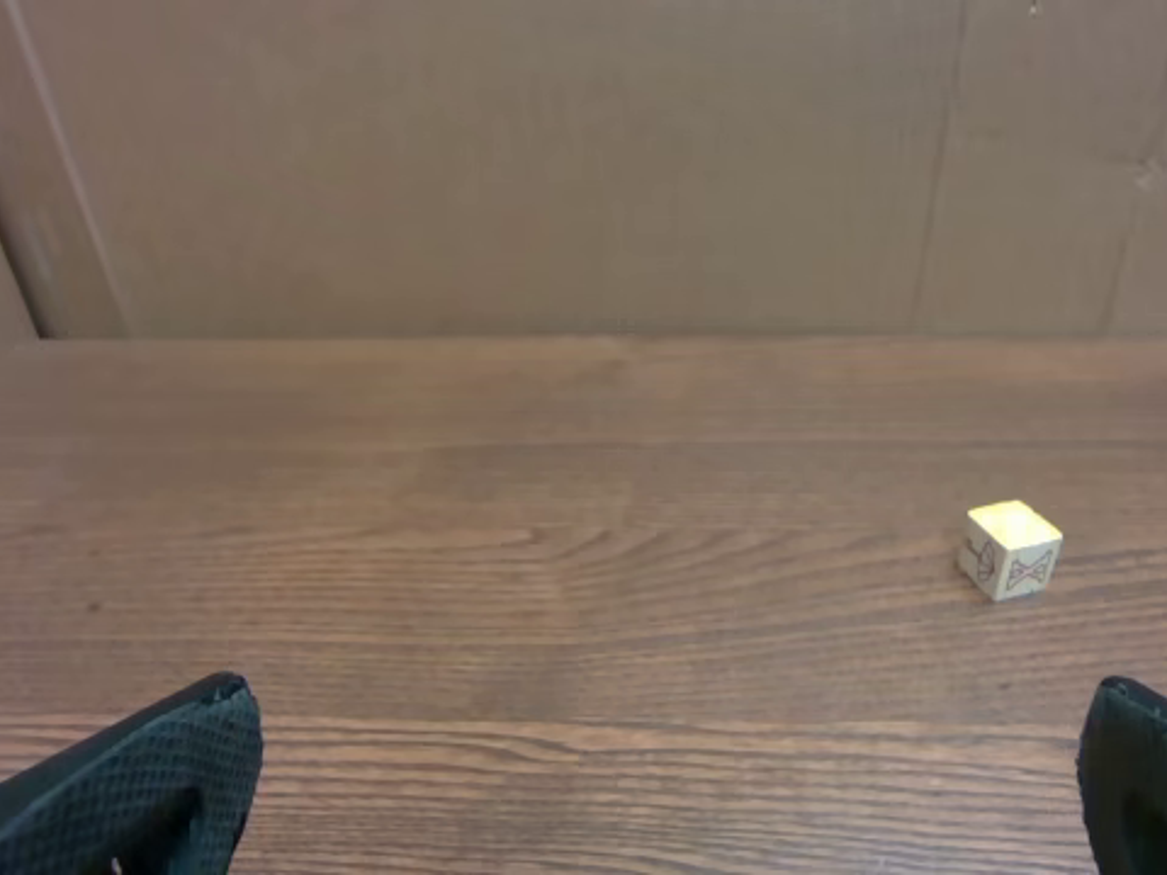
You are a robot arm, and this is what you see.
Tell me how wide the block at 1010,550 is.
A) 1.3 centimetres B) 6.7 centimetres C) 3.9 centimetres D) 2.3 centimetres
Answer: C
distance camera the block at 1010,550
A) 23.6 centimetres B) 34.0 centimetres C) 49.0 centimetres D) 70.7 centimetres
Answer: B
